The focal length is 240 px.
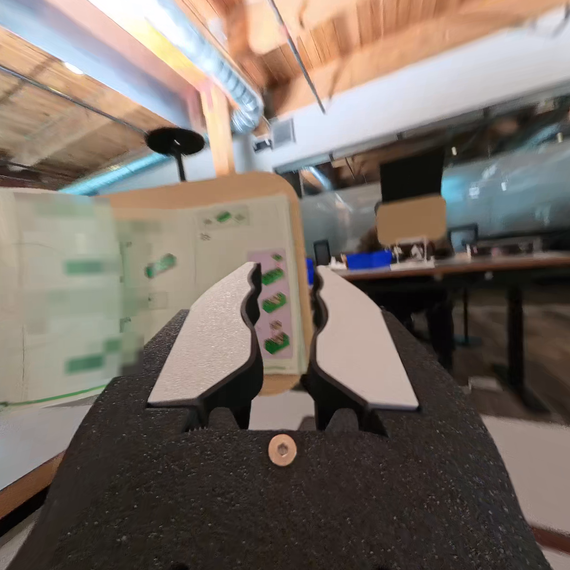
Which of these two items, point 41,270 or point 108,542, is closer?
point 108,542

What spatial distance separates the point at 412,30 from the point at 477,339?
3.554 meters

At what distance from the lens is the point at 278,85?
3.488 metres

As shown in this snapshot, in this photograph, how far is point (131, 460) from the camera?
0.051m

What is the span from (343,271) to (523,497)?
56.42 inches

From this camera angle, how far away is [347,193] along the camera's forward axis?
3.519m

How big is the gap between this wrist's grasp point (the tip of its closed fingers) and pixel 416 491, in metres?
0.113

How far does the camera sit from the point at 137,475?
1.80 inches

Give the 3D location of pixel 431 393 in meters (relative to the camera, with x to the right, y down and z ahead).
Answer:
(0.039, 0.029, 0.064)

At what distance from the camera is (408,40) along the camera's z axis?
9.332ft

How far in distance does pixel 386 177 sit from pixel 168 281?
1.321m

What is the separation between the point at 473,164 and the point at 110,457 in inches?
160.06

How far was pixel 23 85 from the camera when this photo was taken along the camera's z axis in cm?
294.7

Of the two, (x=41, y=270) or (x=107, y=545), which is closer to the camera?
(x=107, y=545)

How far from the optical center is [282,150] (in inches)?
146.14

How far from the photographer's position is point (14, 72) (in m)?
2.220

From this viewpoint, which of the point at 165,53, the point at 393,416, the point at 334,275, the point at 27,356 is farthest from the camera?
the point at 165,53

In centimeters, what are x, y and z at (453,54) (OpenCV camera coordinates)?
(194.9, -267.0, 276.6)

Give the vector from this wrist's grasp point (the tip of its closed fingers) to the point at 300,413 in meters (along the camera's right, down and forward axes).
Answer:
(0.028, 0.238, 0.280)

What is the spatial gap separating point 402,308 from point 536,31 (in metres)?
3.526

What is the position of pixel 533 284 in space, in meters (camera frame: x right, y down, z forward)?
(3.573, -0.011, 3.441)

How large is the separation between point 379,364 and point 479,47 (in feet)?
14.172

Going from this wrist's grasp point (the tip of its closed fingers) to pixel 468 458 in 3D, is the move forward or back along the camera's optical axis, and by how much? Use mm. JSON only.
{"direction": "back", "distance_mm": 91}

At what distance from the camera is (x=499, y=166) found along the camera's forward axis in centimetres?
287.7

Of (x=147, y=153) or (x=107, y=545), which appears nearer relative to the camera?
(x=107, y=545)

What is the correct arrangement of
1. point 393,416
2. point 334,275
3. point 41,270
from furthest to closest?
point 41,270 > point 334,275 > point 393,416

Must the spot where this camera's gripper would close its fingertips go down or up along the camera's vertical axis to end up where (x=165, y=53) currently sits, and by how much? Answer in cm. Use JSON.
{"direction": "up", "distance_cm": 204.0}
